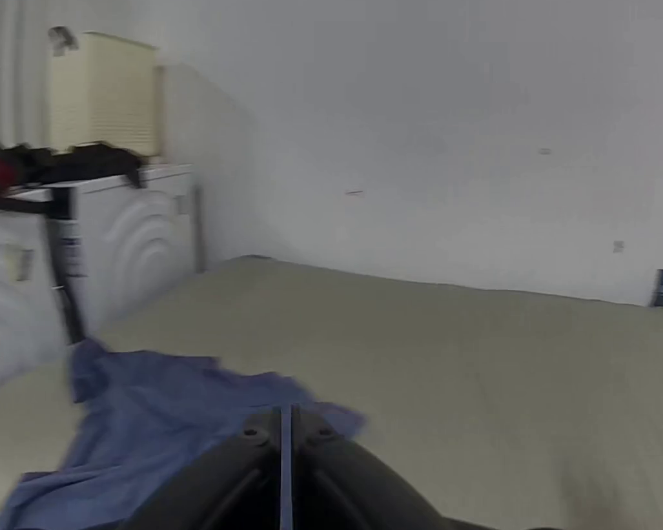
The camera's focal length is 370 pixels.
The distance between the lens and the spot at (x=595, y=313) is 977 millimeters.
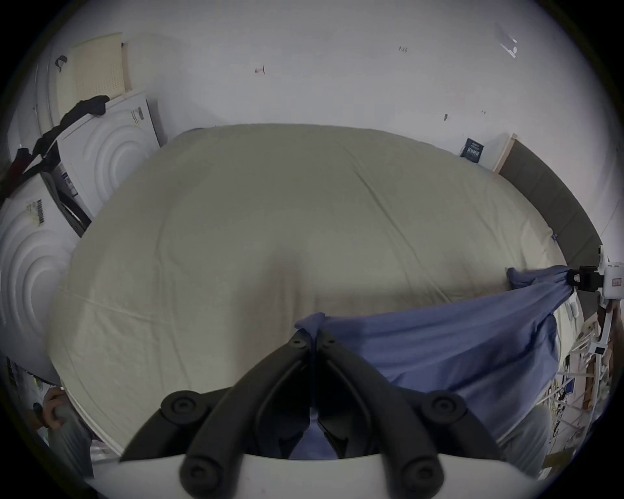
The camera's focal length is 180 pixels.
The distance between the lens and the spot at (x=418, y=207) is 363 millimeters.
